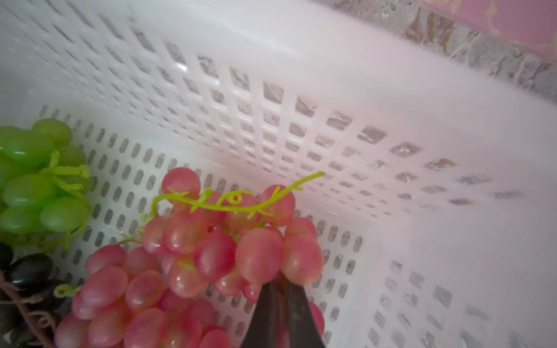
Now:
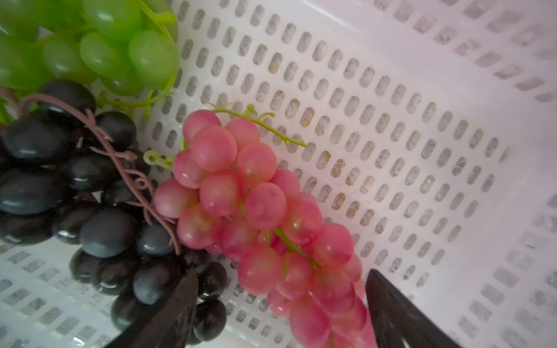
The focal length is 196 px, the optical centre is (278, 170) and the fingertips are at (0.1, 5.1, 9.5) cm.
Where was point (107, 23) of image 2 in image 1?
[21, 203]
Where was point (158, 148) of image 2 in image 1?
[77, 272]
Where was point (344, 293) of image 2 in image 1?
out of view
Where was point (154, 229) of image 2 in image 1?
out of view
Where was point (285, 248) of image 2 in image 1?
out of view
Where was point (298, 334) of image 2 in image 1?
out of view
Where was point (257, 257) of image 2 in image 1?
out of view
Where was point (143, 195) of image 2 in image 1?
[44, 333]
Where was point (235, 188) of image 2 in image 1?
[120, 320]
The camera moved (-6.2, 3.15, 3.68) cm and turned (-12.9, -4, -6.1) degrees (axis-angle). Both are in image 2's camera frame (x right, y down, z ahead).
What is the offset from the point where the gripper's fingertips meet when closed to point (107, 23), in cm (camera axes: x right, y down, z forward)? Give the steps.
In image 1: (21, 203)
Lens distortion: small, but non-square pixels can throw off triangulation
Depth: about 7.6 cm
Right of the camera: about -6.7 cm
Down from the camera: about -5.3 cm
Offset = (right, down, depth) - fingertips = (-6.7, -5.3, 7.6) - (0.1, 5.1, 9.5) = (-6.8, -10.4, -1.9) cm
Is that point where the fingertips would close? no
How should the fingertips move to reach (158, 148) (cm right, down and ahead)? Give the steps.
In image 1: (77, 272)
Lens distortion: small, but non-square pixels can throw off triangulation
Depth: about 12.1 cm
Right of the camera = (x - centre x) * depth / focal length = (158 - 278) * 12.1 / 196 = -7.4 cm
Down from the camera = (y - centre y) * depth / focal length = (148 - 170) * 12.1 / 196 = -1.4 cm
Offset = (right, down, depth) - fingertips = (-7.4, -1.4, 12.1) - (0.1, 5.1, 9.5) = (-7.5, -6.5, 2.6) cm
Is that point where the fingertips would close? no
